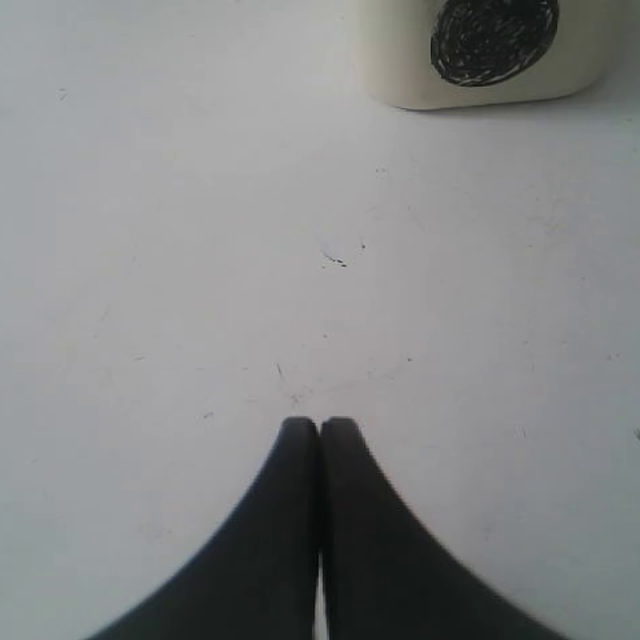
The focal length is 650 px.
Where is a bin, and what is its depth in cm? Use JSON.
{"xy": [492, 68], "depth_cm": 37.8}
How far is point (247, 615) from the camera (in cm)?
6.2
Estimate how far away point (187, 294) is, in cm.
31.6
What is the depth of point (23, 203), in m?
0.377
